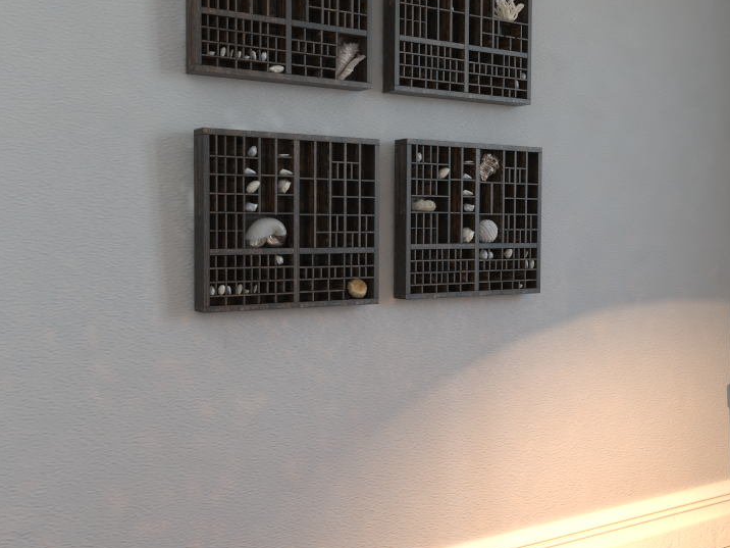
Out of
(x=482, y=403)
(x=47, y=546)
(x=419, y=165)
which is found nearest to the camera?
(x=47, y=546)

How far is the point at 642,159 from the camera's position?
2885 millimetres

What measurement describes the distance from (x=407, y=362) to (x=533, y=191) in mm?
620

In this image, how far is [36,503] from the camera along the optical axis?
1902mm

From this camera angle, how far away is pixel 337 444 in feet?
7.50

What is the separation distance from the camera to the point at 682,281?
2986mm

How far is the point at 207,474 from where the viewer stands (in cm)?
210

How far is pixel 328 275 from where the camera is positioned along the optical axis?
2.20 meters

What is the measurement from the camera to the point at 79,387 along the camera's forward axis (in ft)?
6.39

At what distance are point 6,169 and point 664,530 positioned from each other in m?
2.23

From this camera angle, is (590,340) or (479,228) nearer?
(479,228)

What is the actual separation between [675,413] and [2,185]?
2175mm

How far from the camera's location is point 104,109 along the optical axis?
198 cm

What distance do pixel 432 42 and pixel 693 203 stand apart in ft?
3.93

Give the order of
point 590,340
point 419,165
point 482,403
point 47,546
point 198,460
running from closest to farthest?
point 47,546 → point 198,460 → point 419,165 → point 482,403 → point 590,340

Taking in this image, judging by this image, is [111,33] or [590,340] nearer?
[111,33]

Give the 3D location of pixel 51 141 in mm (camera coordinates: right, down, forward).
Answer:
(-659, -279, 1918)

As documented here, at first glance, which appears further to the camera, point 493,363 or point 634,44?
point 634,44

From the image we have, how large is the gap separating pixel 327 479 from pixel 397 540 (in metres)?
0.28

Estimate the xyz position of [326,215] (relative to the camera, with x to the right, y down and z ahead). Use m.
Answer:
(-0.09, -0.14, 2.20)

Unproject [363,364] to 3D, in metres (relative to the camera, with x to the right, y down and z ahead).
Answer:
(0.00, 0.23, 2.32)

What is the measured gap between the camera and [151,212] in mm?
2032

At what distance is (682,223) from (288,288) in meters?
1.50
